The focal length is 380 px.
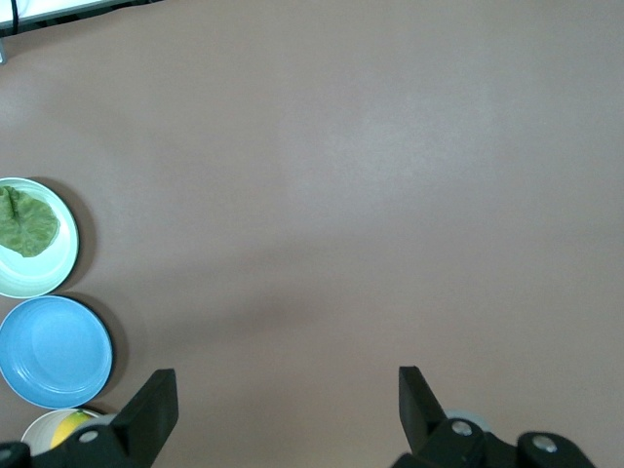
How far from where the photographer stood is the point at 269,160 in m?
0.605

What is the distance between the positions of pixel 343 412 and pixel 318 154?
0.436 meters

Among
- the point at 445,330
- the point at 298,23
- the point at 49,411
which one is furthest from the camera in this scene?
the point at 49,411

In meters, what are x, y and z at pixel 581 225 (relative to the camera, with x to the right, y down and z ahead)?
(0.422, -0.016, 0.590)

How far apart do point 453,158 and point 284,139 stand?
10.58 inches

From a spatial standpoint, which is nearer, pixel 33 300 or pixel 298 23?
pixel 298 23

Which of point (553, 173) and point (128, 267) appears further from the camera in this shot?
point (128, 267)

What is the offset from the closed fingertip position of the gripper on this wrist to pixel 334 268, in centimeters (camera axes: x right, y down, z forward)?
(4.4, -0.6, 45.4)

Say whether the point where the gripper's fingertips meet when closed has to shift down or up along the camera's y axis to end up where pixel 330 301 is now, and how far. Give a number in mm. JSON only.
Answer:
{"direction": "down", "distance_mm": 50}

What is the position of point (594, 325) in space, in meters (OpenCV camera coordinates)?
(0.453, 0.145, 0.605)

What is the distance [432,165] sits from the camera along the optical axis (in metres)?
0.592

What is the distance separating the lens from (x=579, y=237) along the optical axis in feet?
1.941

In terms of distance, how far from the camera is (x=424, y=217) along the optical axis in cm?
60.2

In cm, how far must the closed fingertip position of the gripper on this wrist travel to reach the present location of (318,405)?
53.2

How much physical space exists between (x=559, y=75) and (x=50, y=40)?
0.804 m

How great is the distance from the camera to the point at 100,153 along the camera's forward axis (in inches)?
24.36

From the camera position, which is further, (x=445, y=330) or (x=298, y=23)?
(x=445, y=330)

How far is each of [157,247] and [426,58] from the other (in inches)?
20.72

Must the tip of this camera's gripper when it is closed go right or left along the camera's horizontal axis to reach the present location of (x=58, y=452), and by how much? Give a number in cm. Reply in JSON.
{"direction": "left", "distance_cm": 5.9}

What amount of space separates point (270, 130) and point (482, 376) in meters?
0.533

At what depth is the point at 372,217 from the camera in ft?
1.988

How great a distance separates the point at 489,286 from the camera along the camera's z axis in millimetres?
607

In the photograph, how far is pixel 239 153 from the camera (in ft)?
1.990

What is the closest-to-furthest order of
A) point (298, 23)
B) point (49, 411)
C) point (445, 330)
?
point (298, 23) < point (445, 330) < point (49, 411)

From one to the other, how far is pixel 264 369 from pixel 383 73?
51.9cm

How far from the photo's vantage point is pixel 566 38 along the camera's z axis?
563 millimetres

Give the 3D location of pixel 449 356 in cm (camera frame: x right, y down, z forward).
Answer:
(22.5, 20.0, 62.3)
